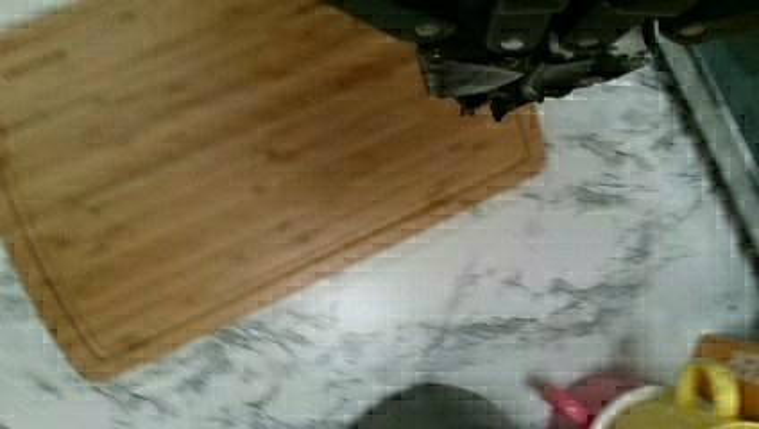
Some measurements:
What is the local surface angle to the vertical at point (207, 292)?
About 88°.
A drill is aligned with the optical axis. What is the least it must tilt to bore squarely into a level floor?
About 7°.
